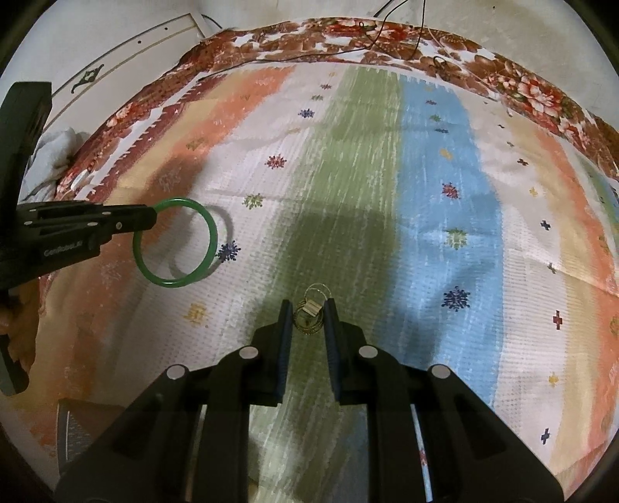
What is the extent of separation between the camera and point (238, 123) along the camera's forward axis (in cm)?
30.0

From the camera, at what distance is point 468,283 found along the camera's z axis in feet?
0.521

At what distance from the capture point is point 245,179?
0.239 metres

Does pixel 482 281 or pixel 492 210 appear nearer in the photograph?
pixel 482 281

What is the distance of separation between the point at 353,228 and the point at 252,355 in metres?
0.145

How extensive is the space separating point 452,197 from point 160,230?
0.302 m

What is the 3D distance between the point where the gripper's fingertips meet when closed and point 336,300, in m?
0.043

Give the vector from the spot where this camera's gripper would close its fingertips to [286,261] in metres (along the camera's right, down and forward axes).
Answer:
(-0.019, -0.028, 0.057)

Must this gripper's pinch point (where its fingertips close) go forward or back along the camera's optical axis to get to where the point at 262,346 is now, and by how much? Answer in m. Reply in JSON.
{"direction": "back", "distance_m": 0.046}

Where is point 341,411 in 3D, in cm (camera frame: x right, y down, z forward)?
(2.1, 10.5, 12.8)

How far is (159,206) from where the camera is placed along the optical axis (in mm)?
167

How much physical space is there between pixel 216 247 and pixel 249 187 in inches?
3.05

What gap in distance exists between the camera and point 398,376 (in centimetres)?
6.2

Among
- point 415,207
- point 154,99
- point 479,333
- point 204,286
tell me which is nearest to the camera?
point 479,333

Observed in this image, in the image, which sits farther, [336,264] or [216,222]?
[216,222]

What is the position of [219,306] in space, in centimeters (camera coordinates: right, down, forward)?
(-6.9, 4.3, 17.1)

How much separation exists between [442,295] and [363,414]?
0.104 meters

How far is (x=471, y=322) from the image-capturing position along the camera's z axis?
0.144 m

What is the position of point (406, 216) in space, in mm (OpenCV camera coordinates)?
(86, -30, 198)

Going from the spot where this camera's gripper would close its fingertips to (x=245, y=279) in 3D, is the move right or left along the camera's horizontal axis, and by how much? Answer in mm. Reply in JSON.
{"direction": "left", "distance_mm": 51}

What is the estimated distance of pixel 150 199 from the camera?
0.242m

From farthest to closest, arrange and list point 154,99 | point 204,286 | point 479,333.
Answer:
point 154,99 > point 204,286 > point 479,333

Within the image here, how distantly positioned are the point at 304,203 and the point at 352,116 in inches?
6.79

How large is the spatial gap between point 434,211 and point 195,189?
0.250 metres

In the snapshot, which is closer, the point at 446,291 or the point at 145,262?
the point at 446,291

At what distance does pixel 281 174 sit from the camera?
0.237 m

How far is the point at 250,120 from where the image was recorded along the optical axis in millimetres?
300
